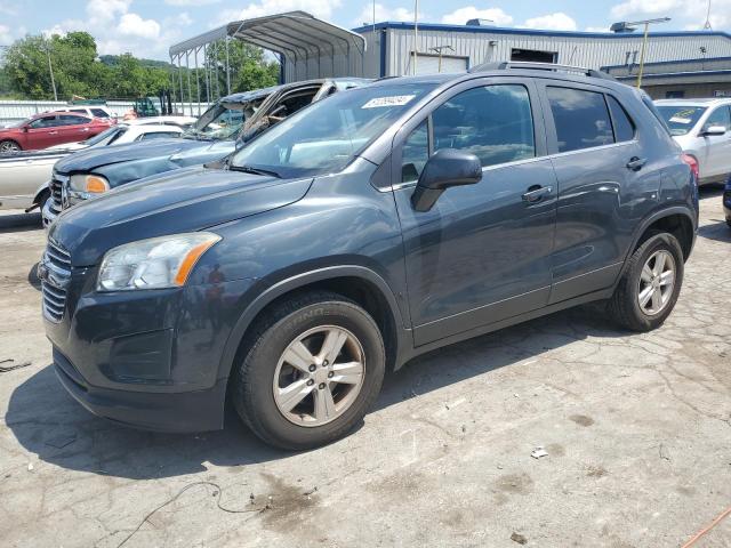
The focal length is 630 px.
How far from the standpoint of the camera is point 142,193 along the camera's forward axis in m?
3.35

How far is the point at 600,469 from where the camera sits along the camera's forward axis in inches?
118

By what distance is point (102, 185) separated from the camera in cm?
652

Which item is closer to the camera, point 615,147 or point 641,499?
point 641,499

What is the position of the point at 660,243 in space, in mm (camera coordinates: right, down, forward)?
(2168, -222, 4617)

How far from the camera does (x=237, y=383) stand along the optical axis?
9.49 feet

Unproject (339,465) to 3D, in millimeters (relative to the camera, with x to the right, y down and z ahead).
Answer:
(-125, 929, 3053)

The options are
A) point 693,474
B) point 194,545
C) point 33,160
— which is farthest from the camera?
point 33,160

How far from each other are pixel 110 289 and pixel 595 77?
140 inches

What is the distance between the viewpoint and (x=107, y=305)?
271cm

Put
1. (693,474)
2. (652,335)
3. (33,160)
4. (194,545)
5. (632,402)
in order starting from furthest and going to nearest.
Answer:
(33,160)
(652,335)
(632,402)
(693,474)
(194,545)

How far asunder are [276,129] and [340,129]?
714mm

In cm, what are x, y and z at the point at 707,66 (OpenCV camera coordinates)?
(1364, -827, 2508)

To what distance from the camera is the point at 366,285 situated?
3176mm

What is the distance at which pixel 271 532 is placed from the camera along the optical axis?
2.57 m

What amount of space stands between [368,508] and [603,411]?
160 centimetres

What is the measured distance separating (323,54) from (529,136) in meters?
23.5

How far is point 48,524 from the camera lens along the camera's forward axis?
8.61 ft

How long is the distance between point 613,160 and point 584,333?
136 centimetres

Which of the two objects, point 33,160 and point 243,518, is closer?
point 243,518

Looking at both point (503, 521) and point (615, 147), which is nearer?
point (503, 521)

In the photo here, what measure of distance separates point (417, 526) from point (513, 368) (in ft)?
5.91

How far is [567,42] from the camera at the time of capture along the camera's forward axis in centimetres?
2948
